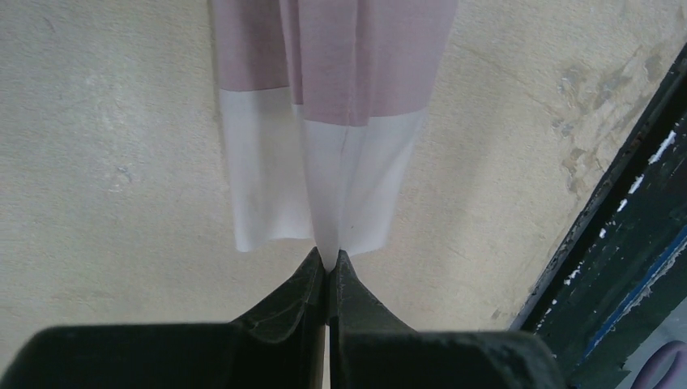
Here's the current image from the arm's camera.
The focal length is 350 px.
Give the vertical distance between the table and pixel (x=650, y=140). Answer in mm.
It's 0 mm up.

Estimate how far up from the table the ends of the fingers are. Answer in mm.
The drop is 28 mm.

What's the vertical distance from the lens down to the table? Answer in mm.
The camera is at 142 mm.

